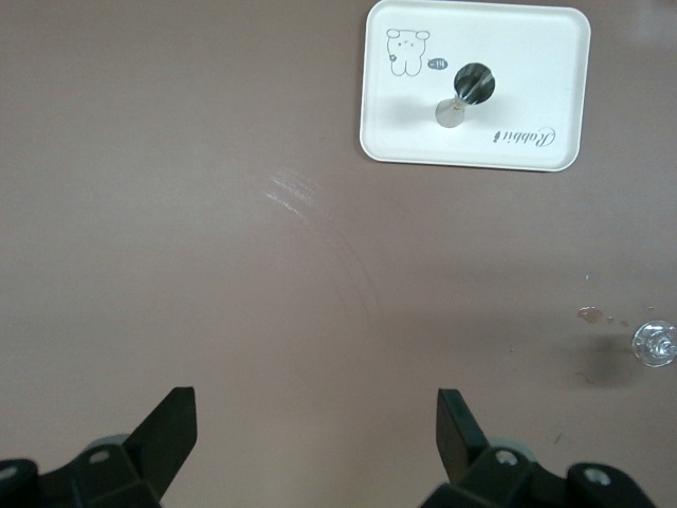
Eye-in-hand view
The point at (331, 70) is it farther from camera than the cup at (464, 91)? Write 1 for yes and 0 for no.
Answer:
1
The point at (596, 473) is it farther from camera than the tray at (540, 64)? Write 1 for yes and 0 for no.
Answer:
0
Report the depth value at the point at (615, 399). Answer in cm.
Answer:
From where the picture was taken, the point at (615, 399) is about 60.9 centimetres away.
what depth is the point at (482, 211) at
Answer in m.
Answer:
The distance between the lens and the point at (482, 211) is 0.589 metres.
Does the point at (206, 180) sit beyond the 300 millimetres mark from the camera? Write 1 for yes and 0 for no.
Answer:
1
